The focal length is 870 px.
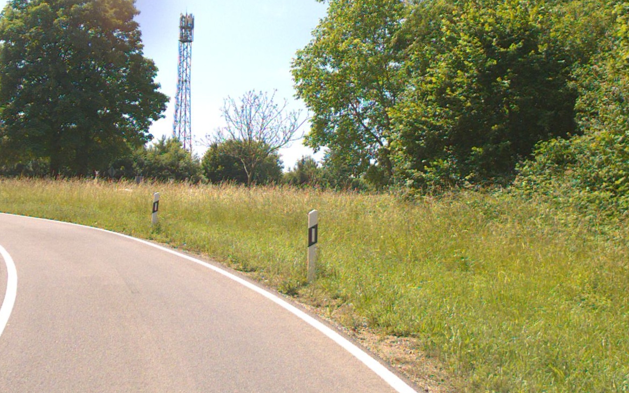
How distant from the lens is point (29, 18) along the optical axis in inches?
2073

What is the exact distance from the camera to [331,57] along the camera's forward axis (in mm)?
32478

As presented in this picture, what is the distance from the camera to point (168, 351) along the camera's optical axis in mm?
7171

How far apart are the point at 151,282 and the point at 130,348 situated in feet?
14.4

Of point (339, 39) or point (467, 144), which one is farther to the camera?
point (339, 39)

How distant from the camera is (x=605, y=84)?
19263 millimetres

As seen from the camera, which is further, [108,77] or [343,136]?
[108,77]

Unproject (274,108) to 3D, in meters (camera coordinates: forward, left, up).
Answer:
(36.87, 1.72, 3.58)

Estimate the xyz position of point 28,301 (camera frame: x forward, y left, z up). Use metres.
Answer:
(10.02, 3.31, -1.16)

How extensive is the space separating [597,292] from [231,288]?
448 centimetres

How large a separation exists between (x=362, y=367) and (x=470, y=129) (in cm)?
1570

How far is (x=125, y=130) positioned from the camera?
189 ft

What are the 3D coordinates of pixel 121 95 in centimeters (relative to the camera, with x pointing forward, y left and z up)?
(5682, 1277, 634)

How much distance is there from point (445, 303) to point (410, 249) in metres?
5.15

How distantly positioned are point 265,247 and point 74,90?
39.4 metres

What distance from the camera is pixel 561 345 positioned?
22.9 ft

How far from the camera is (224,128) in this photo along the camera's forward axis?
35.2 meters

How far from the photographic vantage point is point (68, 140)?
2058 inches

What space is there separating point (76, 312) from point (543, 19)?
15.9 m

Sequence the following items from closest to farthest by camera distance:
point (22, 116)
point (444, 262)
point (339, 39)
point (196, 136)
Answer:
point (444, 262) < point (339, 39) < point (196, 136) < point (22, 116)

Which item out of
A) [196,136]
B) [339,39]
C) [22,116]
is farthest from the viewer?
[22,116]

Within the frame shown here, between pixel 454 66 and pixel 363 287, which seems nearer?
pixel 363 287

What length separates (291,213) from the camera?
843 inches
